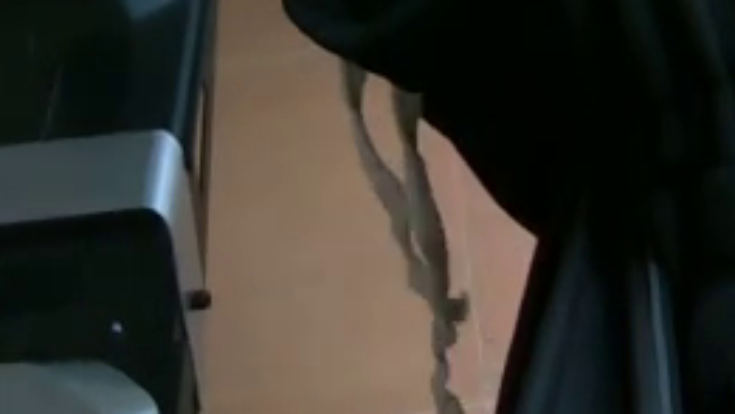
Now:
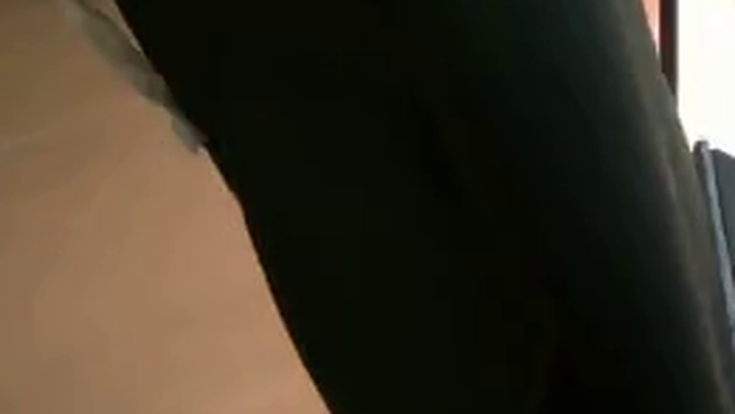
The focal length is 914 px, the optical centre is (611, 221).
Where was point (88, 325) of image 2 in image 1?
[256, 259]
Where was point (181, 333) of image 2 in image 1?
[341, 284]
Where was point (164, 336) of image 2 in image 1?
[325, 284]
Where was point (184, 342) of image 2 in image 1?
[342, 293]
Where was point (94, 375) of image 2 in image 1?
[256, 309]
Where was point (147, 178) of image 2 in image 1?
[326, 126]
